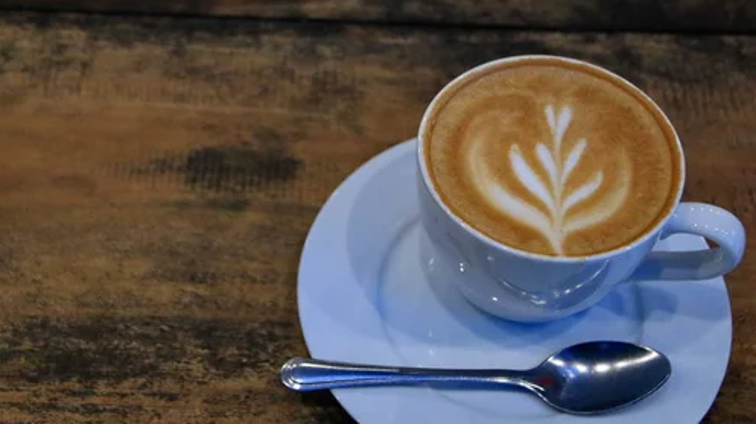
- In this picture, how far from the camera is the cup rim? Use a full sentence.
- The cup rim lies at roughly 18.6 inches from the camera.
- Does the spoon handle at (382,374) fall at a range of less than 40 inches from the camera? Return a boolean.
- True
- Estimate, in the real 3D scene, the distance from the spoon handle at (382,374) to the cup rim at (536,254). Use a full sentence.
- Measured point to point, the spoon handle at (382,374) and the cup rim at (536,254) are 2.7 inches apart.
